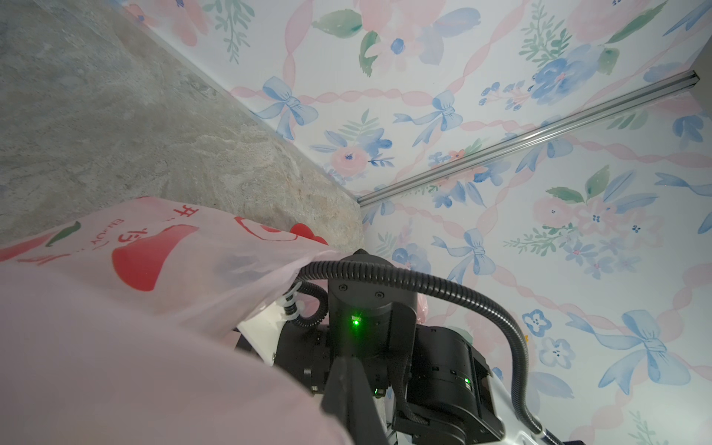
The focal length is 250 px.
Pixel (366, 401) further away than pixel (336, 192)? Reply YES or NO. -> NO.
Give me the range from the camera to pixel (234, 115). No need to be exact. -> 51 cm.
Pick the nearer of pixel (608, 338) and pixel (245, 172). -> Pixel (245, 172).
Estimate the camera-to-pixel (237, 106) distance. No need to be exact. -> 53 cm.
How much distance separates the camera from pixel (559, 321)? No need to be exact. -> 65 cm.
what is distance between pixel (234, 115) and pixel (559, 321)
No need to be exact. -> 91 cm.
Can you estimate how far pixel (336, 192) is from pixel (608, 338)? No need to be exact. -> 80 cm.
